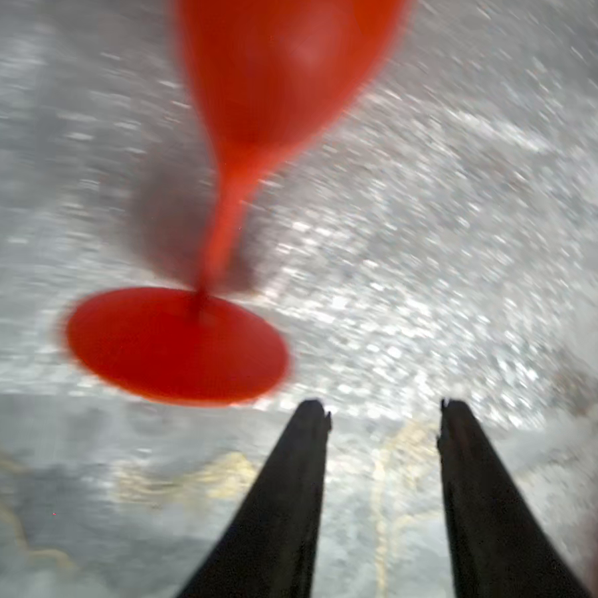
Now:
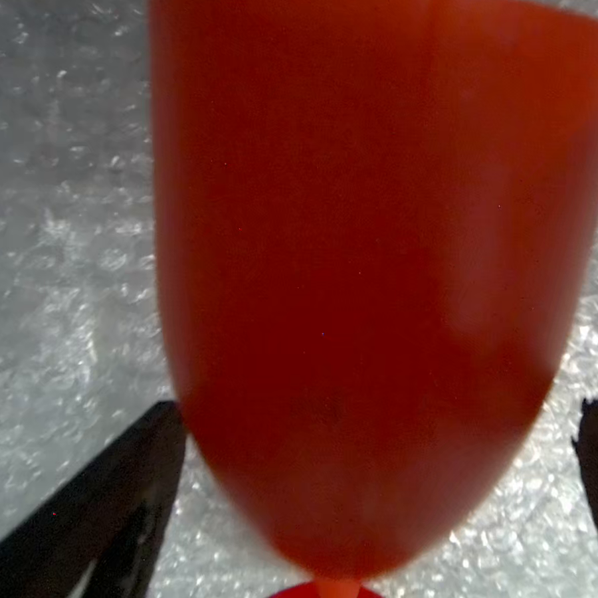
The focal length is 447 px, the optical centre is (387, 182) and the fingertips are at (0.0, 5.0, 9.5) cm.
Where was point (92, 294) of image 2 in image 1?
[50, 7]
